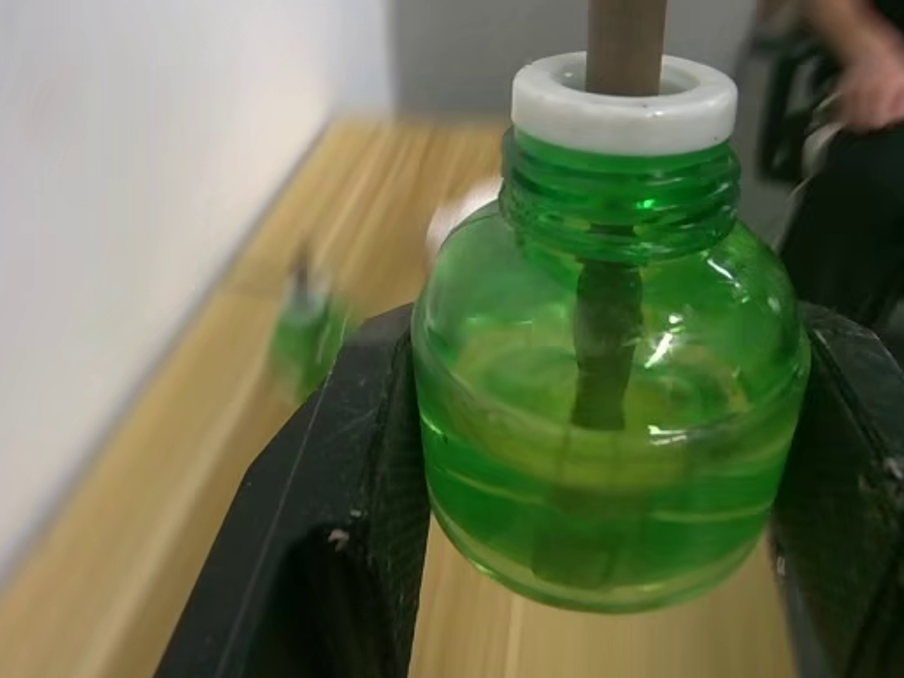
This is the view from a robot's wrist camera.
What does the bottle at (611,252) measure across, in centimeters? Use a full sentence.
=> The bottle at (611,252) is roughly 4.2 cm across.
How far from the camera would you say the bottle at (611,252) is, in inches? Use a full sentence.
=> Seen from the camera, the bottle at (611,252) lies at a depth of 2.6 in.
